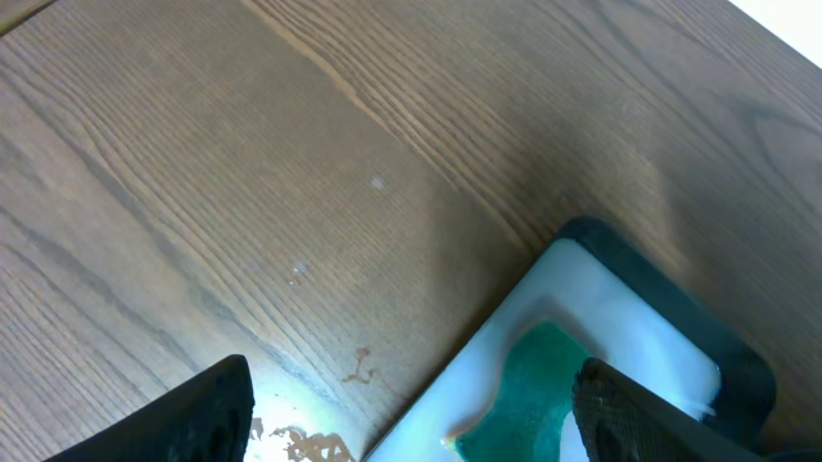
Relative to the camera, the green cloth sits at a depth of 12 in.
